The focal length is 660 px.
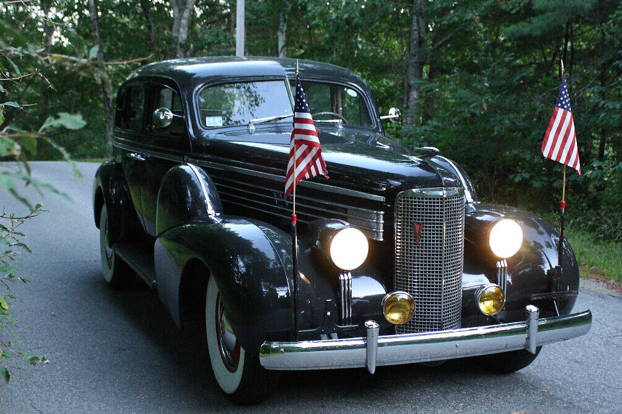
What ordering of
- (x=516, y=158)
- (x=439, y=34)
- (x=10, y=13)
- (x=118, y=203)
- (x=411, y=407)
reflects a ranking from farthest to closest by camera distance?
(x=439, y=34), (x=516, y=158), (x=118, y=203), (x=411, y=407), (x=10, y=13)

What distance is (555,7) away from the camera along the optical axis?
34.7 feet

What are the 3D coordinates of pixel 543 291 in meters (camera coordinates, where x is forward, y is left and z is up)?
(3.95, -1.39, -0.50)

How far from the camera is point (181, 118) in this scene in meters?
5.13

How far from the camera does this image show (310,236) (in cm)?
367

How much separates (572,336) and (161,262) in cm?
249

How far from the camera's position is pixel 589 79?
1042 centimetres

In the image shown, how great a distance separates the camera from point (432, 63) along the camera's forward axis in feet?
52.9

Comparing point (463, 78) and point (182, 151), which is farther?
point (463, 78)

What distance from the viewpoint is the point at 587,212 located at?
372 inches

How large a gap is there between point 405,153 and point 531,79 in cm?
803

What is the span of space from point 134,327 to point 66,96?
31.1m

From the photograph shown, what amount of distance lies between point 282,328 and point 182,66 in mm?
2959

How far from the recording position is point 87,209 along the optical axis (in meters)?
9.97

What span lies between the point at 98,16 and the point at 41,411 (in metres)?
27.6

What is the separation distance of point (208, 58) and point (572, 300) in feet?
11.2

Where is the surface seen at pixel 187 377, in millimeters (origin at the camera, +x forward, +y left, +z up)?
(3981, 750, -1038)

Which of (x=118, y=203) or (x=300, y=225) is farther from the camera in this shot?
(x=118, y=203)

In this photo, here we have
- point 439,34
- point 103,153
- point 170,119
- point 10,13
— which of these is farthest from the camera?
point 103,153

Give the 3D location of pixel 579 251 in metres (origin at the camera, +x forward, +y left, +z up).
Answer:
(7.52, -3.05, -0.50)

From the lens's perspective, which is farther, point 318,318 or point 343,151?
point 343,151

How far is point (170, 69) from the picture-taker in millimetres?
5461

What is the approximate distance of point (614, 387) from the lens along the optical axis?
391 centimetres
